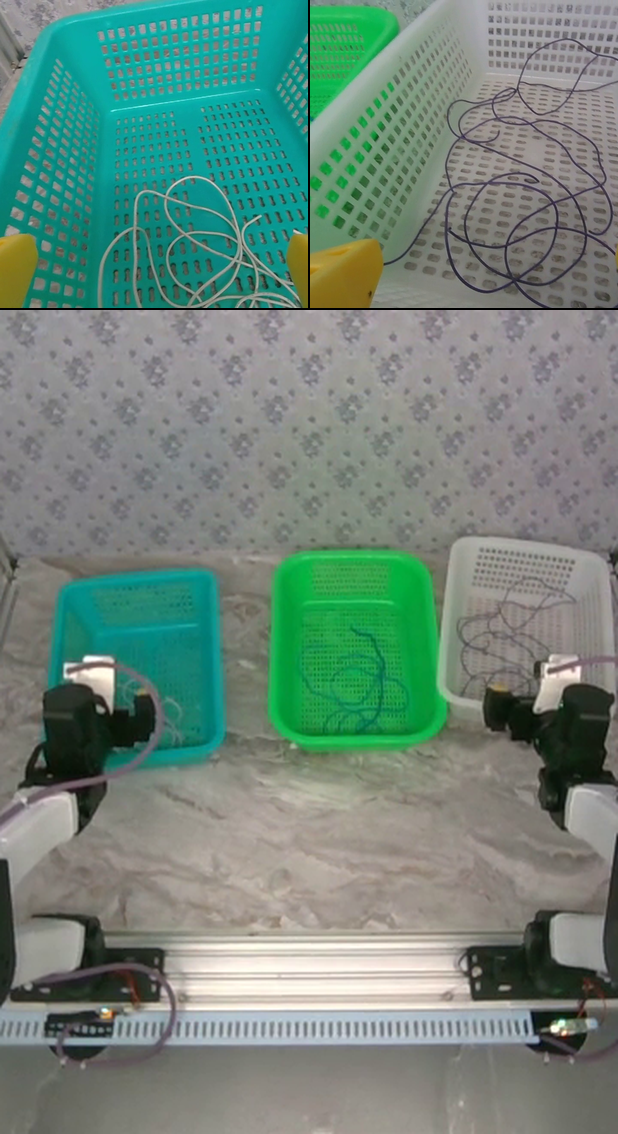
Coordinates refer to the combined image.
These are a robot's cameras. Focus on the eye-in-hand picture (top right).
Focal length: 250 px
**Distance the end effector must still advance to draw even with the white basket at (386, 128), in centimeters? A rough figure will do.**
Around 12 cm

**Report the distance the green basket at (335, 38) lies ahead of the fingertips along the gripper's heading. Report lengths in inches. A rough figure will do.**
Around 11 in

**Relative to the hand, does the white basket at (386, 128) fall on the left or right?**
Left

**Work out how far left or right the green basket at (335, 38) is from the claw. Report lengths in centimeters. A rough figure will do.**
20 cm left

